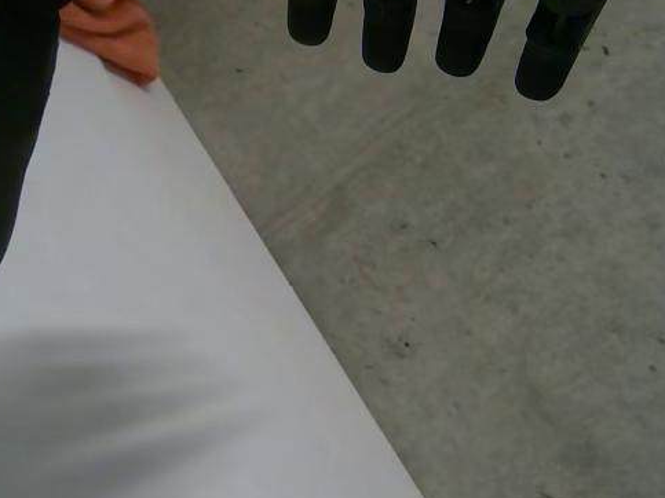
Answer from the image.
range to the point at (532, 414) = 565 millimeters
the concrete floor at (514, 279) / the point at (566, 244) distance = 62 millimeters
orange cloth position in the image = (108, 25)
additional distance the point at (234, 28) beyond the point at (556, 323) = 171 millimeters
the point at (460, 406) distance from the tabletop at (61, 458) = 454 millimeters
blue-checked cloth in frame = NO
